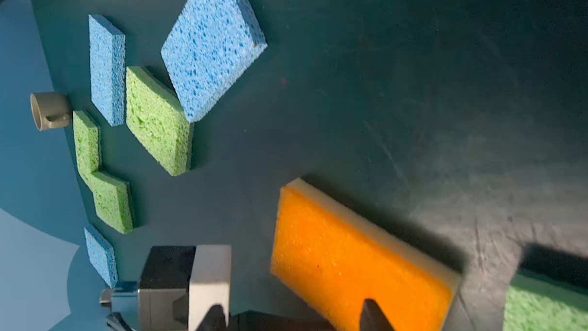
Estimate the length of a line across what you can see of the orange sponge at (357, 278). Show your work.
Physical size ~ 11.3 cm
Opposite edges: (276, 230), (441, 329)
Apparent size = sqrt((441 - 276)**2 + (329 - 230)**2) = 192 px
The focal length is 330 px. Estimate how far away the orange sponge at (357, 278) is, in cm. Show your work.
Depth = focal length * physical size / apparent size = 330 * 11.3 / 192 = 19.4 cm
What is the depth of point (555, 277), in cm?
14.4
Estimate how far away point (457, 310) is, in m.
0.178
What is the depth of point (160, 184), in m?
0.415
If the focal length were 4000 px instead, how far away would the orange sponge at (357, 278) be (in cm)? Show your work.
Depth = focal length * physical size / apparent size = 4000 * 11.3 / 192 = 235.4 cm
